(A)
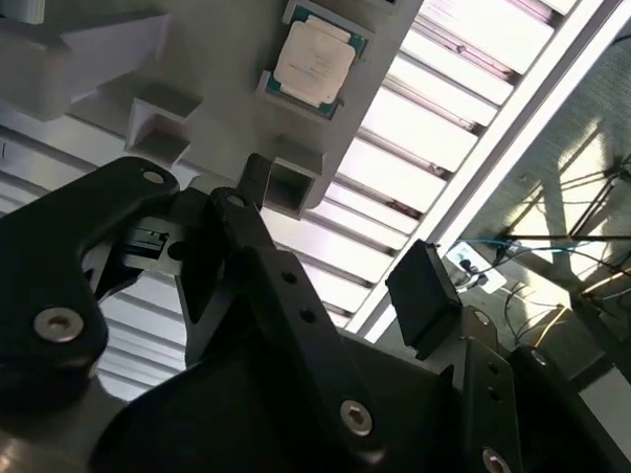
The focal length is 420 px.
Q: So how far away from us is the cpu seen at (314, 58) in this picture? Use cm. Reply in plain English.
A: The camera is 25.7 cm from the cpu seen at (314, 58).
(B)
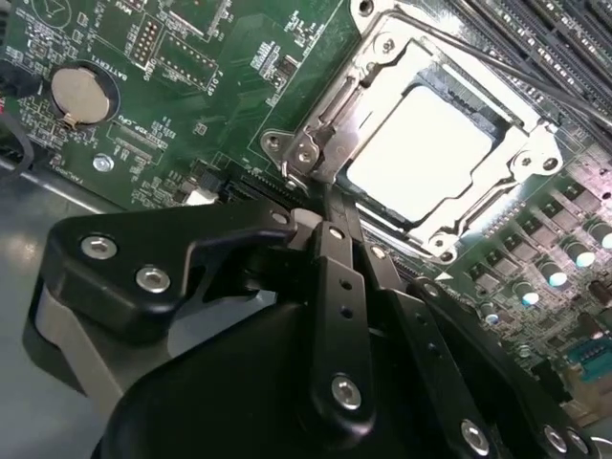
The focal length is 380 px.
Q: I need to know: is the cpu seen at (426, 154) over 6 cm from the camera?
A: yes
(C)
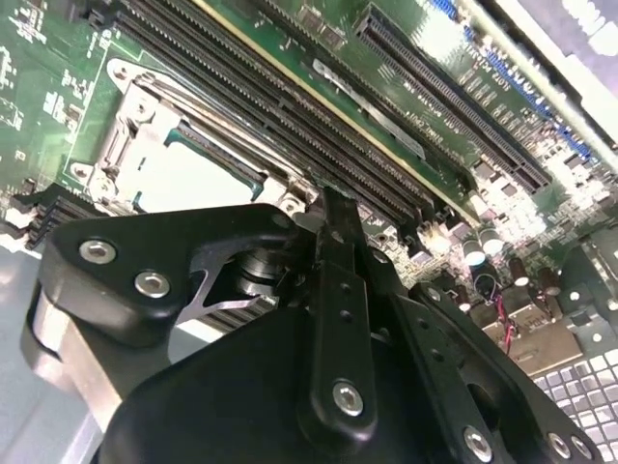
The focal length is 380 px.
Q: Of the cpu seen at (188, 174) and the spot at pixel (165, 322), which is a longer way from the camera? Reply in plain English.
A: I think the cpu seen at (188, 174).
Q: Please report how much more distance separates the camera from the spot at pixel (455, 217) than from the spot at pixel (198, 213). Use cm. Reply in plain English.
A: 4.9 cm behind.
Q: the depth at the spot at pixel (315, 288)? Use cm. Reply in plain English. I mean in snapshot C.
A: Estimated at 9.1 cm.
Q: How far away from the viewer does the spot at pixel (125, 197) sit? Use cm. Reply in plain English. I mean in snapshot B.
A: About 16.3 cm.
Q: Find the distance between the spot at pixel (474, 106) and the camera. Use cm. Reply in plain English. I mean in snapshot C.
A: The camera is 12.9 cm from the spot at pixel (474, 106).
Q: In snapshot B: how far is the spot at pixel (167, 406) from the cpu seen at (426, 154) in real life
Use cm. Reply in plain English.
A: Straight line: 12.1 cm.
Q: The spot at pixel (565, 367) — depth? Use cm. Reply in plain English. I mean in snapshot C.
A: 16.3 cm or so.
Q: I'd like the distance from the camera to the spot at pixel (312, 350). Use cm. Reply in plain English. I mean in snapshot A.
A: About 7.1 cm.
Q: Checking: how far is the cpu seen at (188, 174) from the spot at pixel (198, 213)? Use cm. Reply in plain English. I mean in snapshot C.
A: Around 6.7 cm, point to point.
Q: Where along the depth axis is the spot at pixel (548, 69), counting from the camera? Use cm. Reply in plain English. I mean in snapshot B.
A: Its depth is about 12.9 cm.
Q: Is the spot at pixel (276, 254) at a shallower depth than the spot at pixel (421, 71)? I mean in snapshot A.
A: yes
